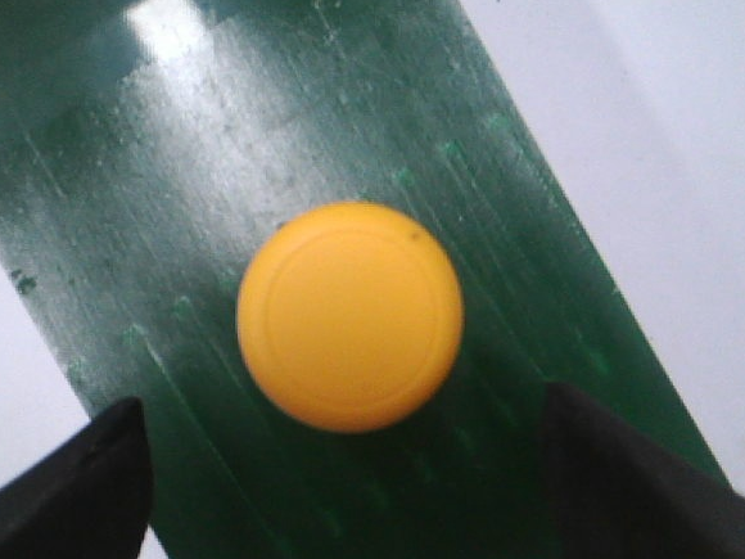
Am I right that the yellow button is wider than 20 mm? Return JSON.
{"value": true}
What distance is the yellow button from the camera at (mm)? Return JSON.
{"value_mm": 110}
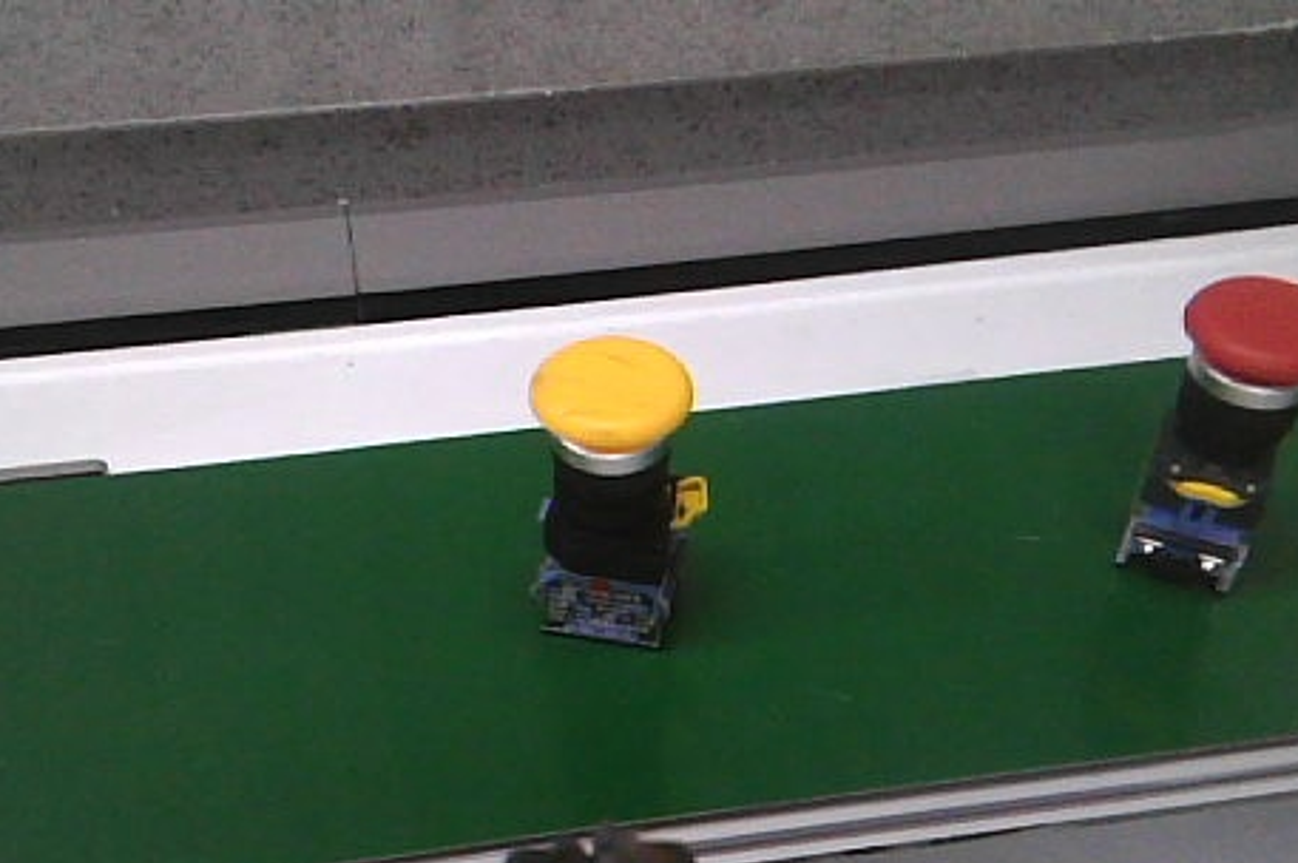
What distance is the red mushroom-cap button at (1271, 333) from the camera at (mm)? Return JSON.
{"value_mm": 327}
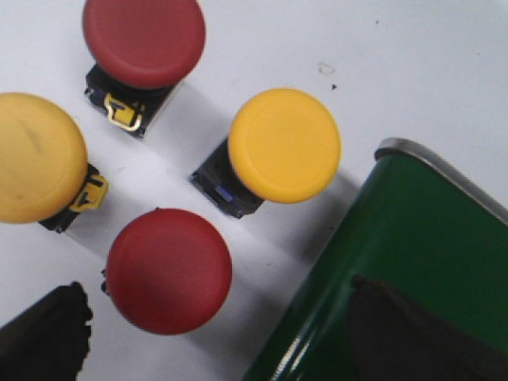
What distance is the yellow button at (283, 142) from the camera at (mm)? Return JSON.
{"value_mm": 150}
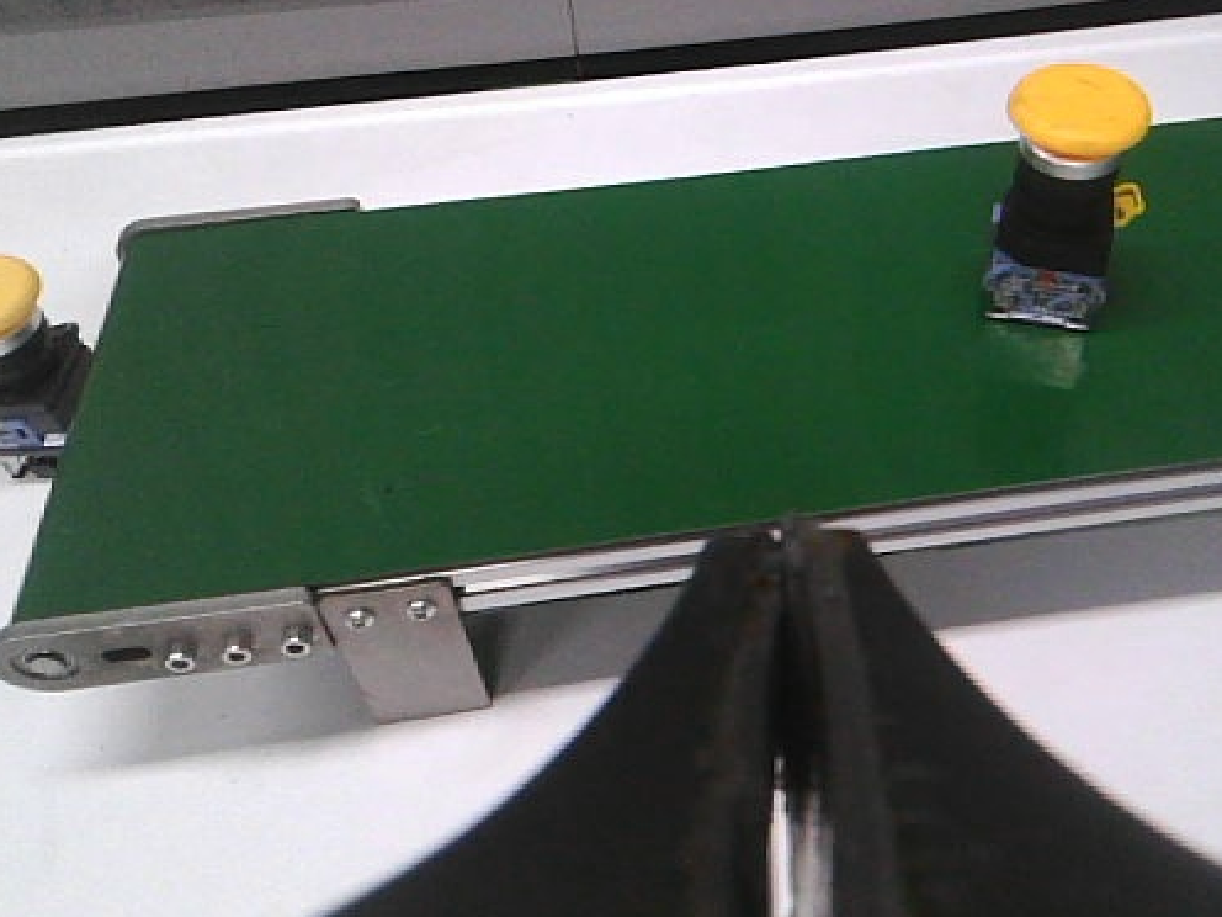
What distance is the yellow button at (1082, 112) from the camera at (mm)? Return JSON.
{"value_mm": 331}
